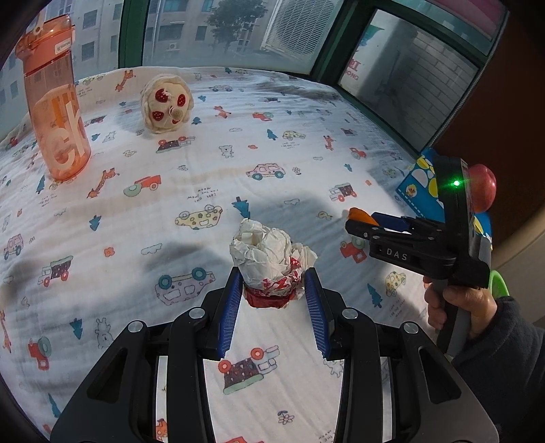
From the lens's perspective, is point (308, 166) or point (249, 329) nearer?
point (249, 329)

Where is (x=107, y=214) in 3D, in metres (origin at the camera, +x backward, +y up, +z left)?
(-0.171, 0.006, 0.176)

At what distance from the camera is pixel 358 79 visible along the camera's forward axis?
2.433 feet

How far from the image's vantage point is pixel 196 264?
17.8cm

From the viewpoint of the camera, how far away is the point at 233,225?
21.3cm

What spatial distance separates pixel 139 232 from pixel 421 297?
35.3 cm

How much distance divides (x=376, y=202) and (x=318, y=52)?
59.9 cm

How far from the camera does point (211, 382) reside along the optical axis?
0.12m

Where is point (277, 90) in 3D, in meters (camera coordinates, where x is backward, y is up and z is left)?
(-0.466, 0.332, -0.007)

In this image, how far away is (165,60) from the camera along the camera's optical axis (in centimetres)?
32.8

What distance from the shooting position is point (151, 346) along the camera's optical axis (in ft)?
0.20

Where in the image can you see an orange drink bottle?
(55, 102)

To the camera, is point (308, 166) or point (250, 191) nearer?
point (250, 191)

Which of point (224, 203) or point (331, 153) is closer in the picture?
point (224, 203)

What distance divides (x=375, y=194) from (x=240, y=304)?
0.911ft

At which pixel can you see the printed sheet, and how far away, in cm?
(204, 163), 25.0 cm

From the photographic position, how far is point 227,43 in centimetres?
37.9

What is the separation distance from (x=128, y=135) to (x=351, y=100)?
2.214ft

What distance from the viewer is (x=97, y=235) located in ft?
0.51

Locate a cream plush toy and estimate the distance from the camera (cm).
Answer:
(167,103), 22.0 cm
